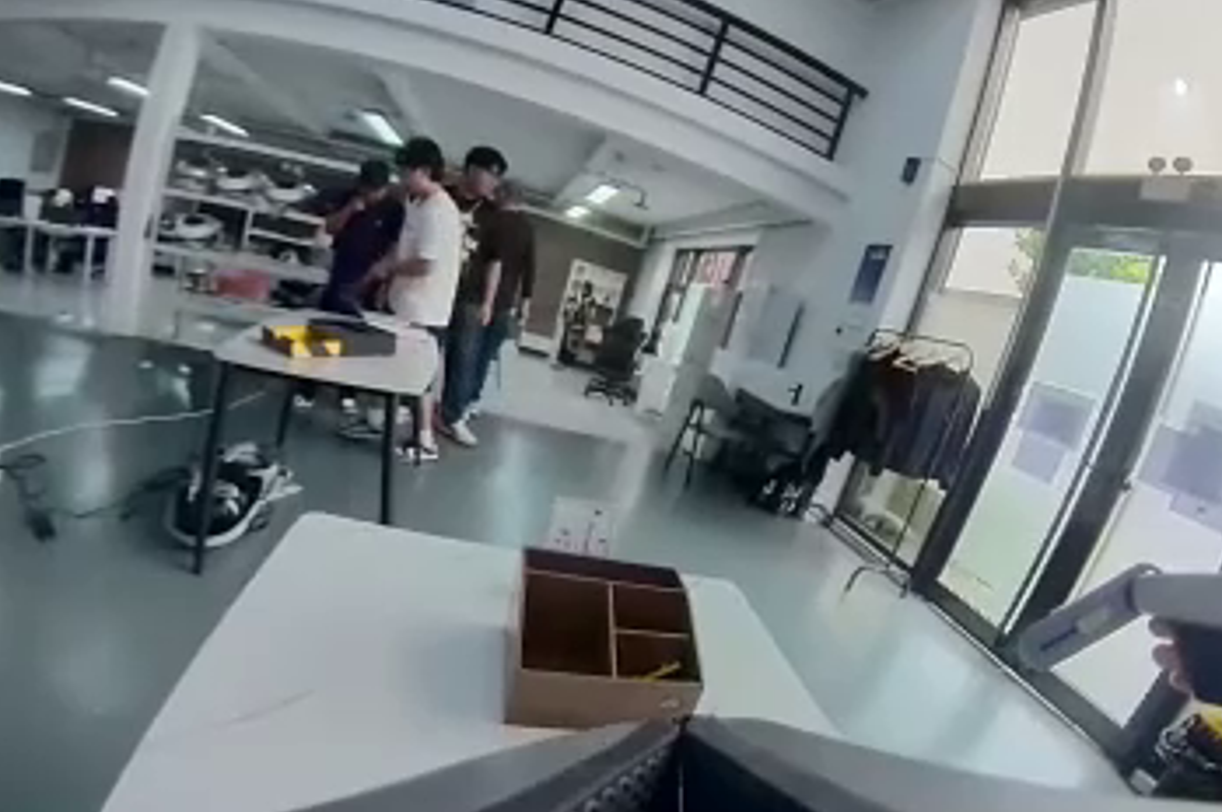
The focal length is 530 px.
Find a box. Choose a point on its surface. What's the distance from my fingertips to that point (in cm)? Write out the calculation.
Where the fingertips would meet: pixel (703, 708), depth ≈ 11.0 cm
Box: pixel (600, 638), depth ≈ 56.9 cm
Ahead = object depth - fingertip depth = 56.9 - 11.0 = 45.9 cm
Right of the fingertips ≈ -8.2 cm
Down from the fingertips ≈ 14.0 cm
Total distance = sqrt(ahead^2 + right^2 + down^2) = sqrt(45.9^2 + (-8.2)^2 + 14.0^2) = 48.7 cm
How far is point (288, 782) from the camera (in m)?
0.329
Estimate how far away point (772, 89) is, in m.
3.769
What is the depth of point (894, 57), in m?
3.655
